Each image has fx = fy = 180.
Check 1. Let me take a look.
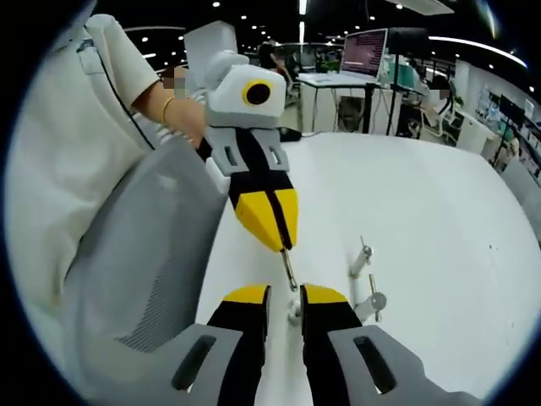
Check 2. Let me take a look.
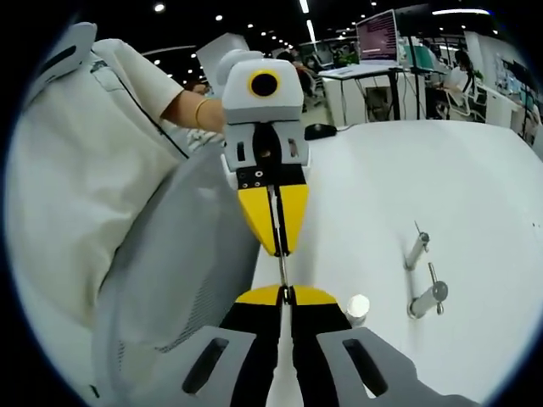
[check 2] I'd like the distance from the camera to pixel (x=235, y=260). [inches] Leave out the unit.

11.0

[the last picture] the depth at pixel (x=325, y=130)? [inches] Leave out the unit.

18.7

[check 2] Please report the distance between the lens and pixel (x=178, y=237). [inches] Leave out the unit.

8.9

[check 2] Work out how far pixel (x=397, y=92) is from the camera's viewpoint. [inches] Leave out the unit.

22.7

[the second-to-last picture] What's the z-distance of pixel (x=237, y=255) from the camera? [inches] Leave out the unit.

10.1

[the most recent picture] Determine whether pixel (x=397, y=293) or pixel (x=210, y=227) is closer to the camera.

pixel (x=397, y=293)

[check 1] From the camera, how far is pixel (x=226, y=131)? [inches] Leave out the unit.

6.2

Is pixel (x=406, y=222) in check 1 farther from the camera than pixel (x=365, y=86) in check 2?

No

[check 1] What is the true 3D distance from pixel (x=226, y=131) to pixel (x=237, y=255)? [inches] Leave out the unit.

7.0

